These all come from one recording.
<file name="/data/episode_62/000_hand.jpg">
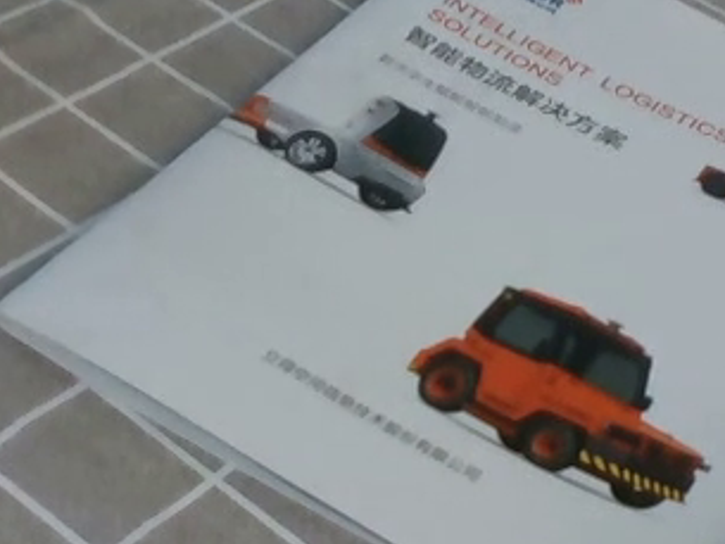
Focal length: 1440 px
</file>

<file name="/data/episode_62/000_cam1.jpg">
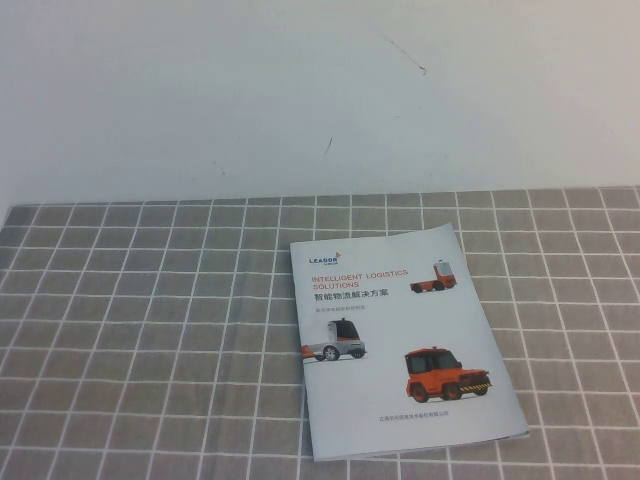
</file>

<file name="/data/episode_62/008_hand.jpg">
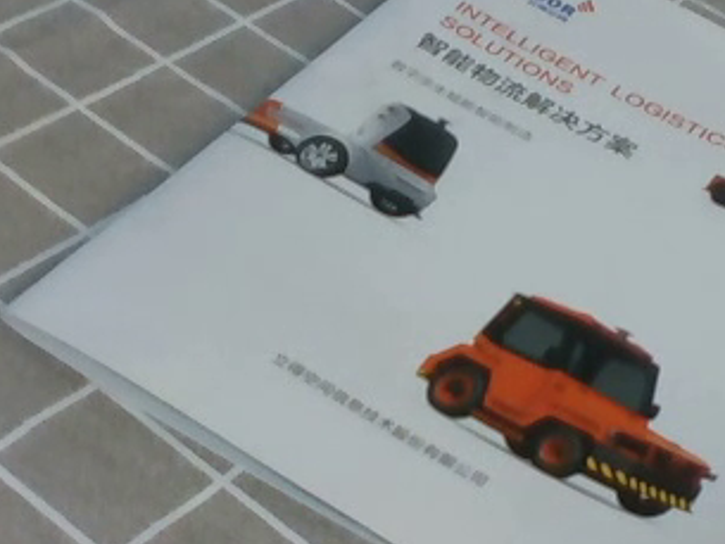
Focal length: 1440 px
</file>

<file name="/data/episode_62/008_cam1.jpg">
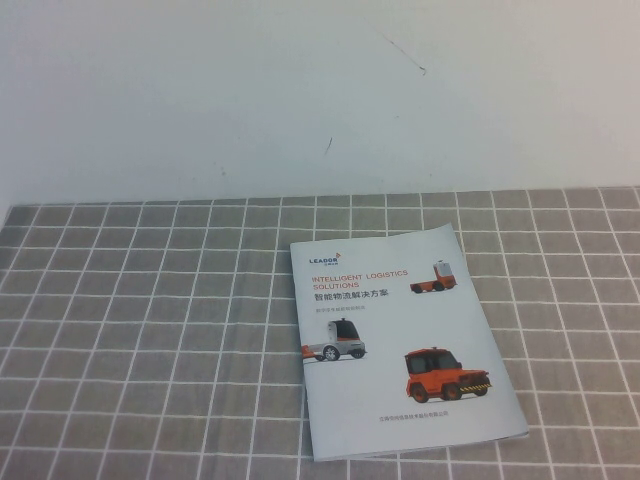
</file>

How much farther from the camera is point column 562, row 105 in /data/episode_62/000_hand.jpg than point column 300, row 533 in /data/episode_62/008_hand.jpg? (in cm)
14.3 cm
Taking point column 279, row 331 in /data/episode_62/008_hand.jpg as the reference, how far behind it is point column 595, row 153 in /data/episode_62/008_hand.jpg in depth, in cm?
8.2 cm
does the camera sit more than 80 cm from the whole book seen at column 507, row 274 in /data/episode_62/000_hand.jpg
no
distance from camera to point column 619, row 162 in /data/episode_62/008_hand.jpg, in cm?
50.6 cm
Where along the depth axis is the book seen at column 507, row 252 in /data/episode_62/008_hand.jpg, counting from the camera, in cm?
46.4 cm
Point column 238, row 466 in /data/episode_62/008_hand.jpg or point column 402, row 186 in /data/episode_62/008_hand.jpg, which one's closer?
point column 238, row 466 in /data/episode_62/008_hand.jpg
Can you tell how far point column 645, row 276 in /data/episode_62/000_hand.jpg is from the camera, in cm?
46.1 cm
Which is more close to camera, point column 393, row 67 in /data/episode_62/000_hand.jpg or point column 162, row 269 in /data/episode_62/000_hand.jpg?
point column 162, row 269 in /data/episode_62/000_hand.jpg
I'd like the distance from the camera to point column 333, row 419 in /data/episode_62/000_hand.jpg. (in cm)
40.2 cm
